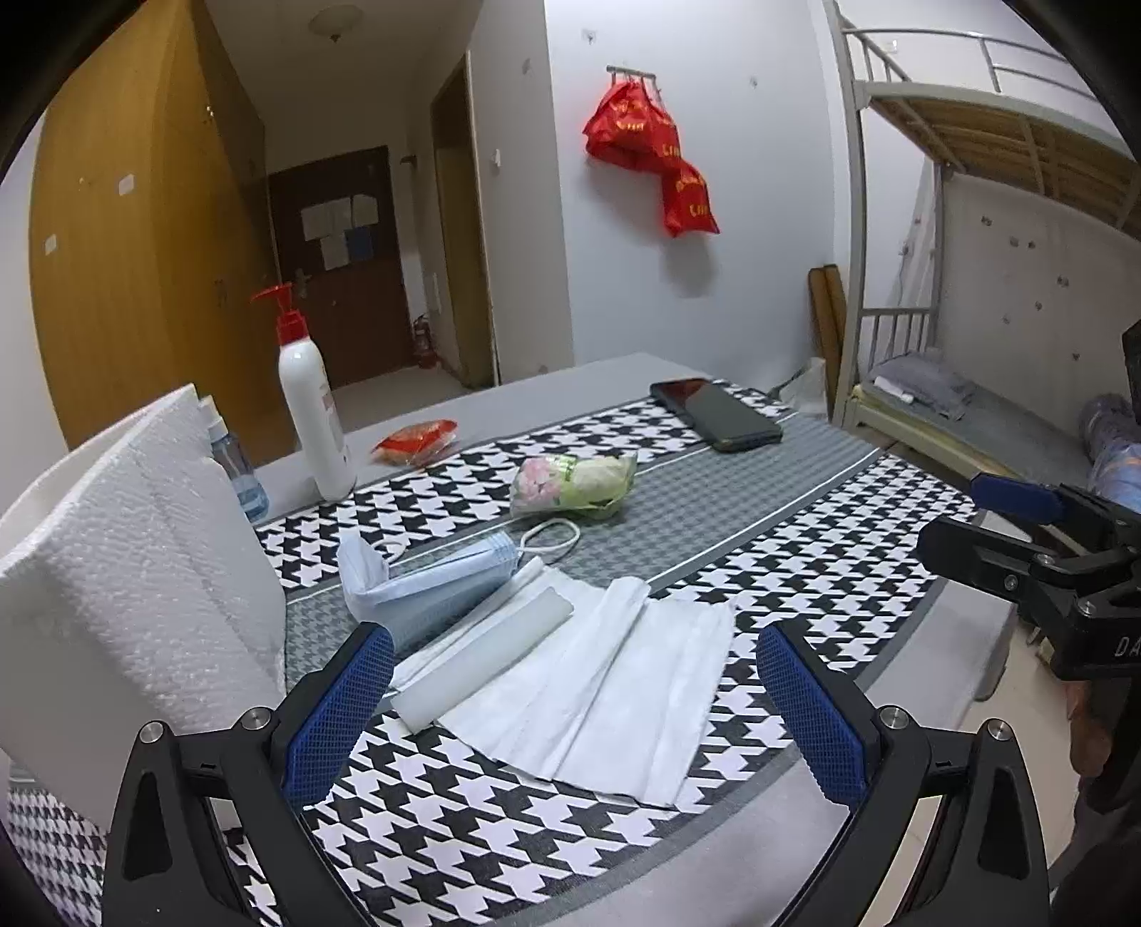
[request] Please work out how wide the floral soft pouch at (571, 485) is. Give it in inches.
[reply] About 1.6 inches
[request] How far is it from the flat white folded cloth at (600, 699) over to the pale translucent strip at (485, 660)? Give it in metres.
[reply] About 0.060 metres
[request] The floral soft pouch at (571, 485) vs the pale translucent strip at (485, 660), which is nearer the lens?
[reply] The pale translucent strip
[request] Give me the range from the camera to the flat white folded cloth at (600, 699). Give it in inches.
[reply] About 7.5 inches
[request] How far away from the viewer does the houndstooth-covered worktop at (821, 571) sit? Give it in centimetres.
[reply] About 24.5 centimetres
